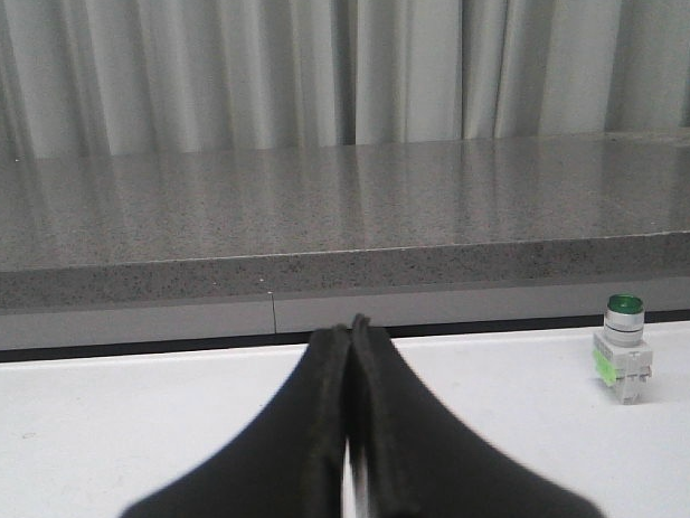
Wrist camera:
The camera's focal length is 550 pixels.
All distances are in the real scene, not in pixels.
Question: Measure the straight-line distance from point (62, 328) to point (21, 97). Reply in plain English.
Answer: The straight-line distance between point (62, 328) and point (21, 97) is 738 mm.

Question: Which of these is closer to the viewer: point (457, 276) or point (3, 22)? Reply in plain English.
Answer: In the comparison between point (457, 276) and point (3, 22), the closer to the camera is point (457, 276).

Question: Is point (21, 97) nearer the camera than point (167, 303), or is it the reverse? Reply in plain English.
Answer: Of point (21, 97) and point (167, 303), the one in front from the camera's view is point (167, 303).

Question: Which has the larger distance to the camera, point (62, 328) or point (315, 391)? Reply in plain English.
Answer: In this photo, of point (62, 328) and point (315, 391), the more distant one is point (62, 328).

Question: Can you tell if point (227, 124) is more than 900 mm away from the camera? (yes/no)
Answer: Yes

